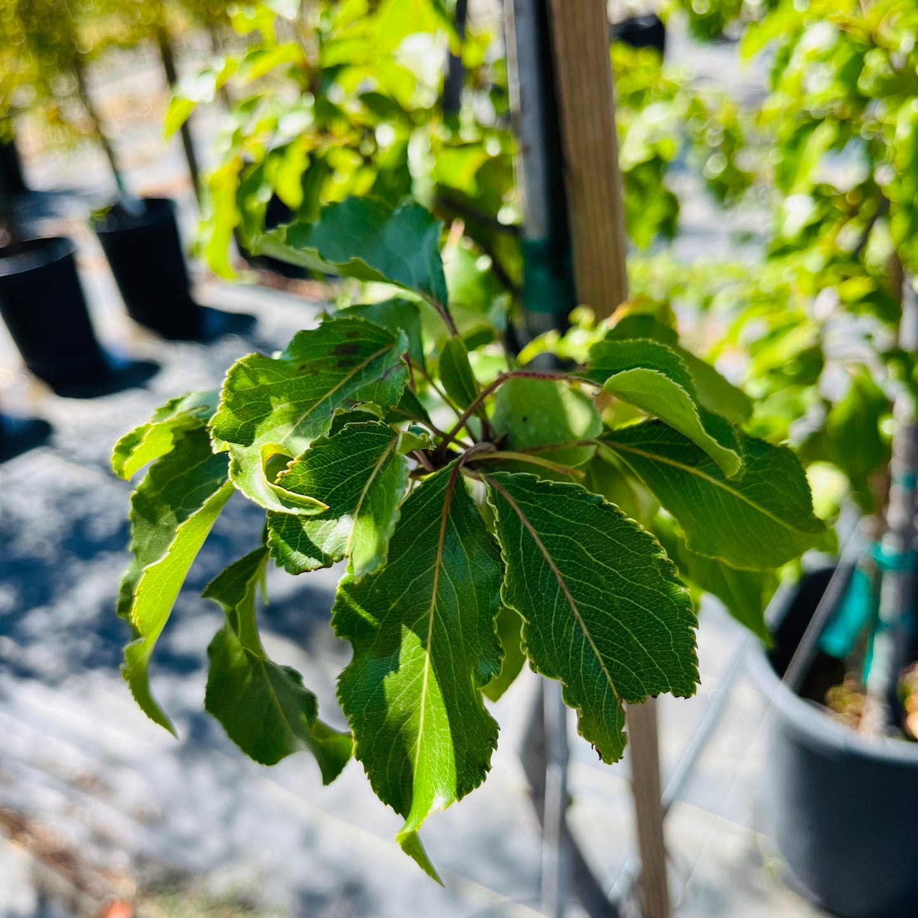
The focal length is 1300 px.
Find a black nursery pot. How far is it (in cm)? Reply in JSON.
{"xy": [152, 267], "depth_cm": 342.3}
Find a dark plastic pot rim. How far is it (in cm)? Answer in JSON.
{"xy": [135, 220], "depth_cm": 360.4}
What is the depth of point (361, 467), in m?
0.831
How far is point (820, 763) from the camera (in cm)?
152.1
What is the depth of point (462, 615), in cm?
83.8
